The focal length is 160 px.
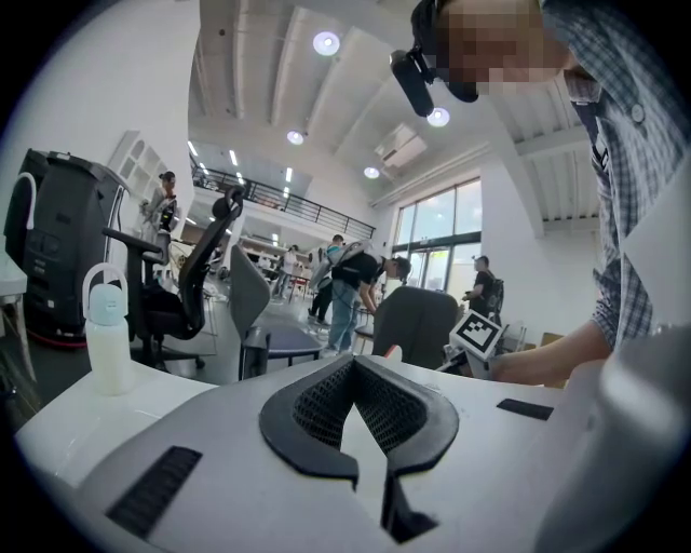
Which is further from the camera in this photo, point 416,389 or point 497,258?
point 497,258

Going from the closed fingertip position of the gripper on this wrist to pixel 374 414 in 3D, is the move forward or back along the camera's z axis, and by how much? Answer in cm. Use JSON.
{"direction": "back", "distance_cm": 3.2}

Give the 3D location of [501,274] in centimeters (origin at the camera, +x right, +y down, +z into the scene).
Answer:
(291.6, 1.0, 246.0)

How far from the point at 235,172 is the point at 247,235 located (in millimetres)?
2236

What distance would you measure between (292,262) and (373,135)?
4.498m

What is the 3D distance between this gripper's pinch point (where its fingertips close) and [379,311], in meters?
0.720

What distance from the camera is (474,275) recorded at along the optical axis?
3279 millimetres

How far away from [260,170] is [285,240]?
8.455 ft

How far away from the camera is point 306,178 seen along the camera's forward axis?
16.692ft

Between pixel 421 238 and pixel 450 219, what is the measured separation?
104.7cm

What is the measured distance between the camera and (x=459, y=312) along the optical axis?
25.27 inches

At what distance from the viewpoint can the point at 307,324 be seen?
99.62 inches

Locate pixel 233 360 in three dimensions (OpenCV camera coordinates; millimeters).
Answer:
(-871, 650, 1002)

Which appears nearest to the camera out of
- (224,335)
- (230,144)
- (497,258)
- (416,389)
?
(416,389)

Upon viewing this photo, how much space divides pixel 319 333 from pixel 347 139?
5.598m

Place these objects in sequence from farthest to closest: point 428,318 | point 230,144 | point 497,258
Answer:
point 230,144 > point 497,258 > point 428,318

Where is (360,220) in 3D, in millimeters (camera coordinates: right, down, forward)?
(401, -1956, 5789)

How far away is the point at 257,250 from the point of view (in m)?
4.934

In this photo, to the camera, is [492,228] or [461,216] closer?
[492,228]

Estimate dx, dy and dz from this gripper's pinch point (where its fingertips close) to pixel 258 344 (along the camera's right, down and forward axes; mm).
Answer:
(-129, 40, 84)

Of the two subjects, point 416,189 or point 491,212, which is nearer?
point 491,212

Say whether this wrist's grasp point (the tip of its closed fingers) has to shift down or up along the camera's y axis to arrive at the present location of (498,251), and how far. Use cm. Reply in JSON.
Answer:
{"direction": "up", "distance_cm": 51.9}

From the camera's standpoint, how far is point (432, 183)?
429.5 cm

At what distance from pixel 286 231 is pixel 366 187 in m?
3.360

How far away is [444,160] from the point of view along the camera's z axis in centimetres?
360.1

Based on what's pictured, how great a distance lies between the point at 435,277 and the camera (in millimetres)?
4234

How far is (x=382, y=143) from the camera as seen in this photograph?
13.189ft
